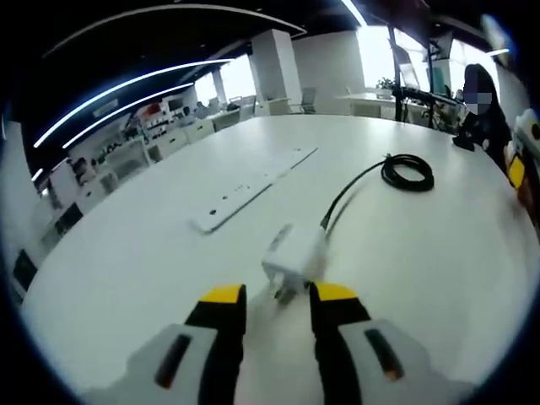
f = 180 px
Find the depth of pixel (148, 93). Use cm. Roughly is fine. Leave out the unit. 415
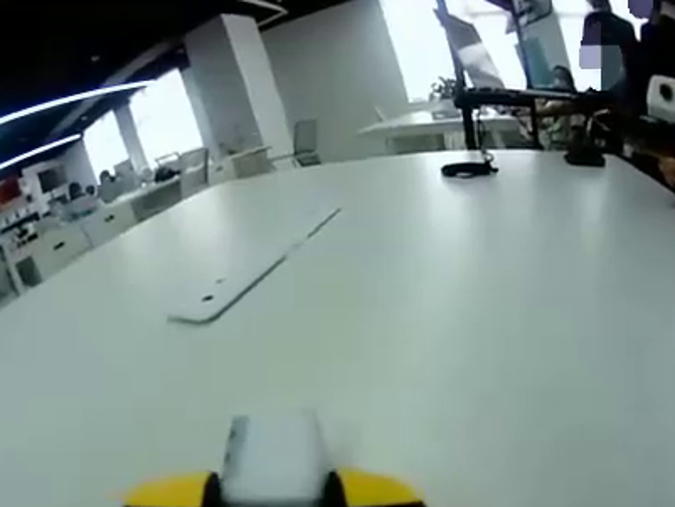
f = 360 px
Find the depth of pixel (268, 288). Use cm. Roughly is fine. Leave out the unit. 31
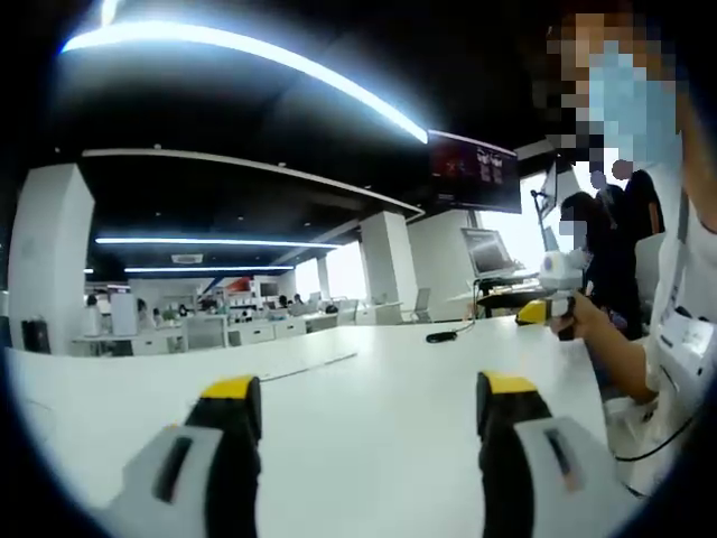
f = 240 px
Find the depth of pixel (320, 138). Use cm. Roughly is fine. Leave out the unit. 259
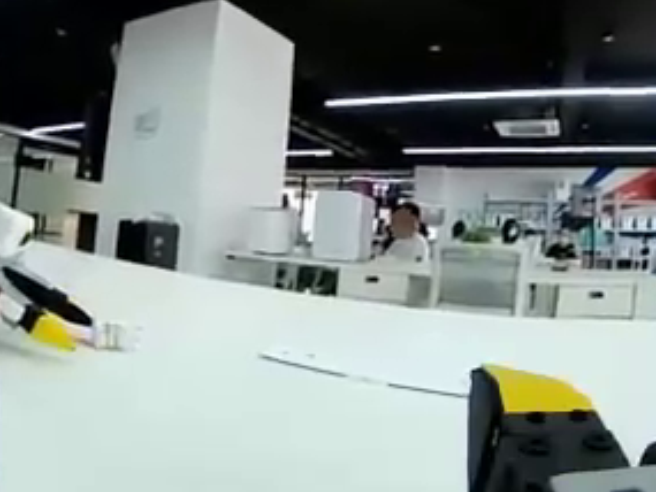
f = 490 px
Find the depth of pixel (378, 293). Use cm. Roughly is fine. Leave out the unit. 251
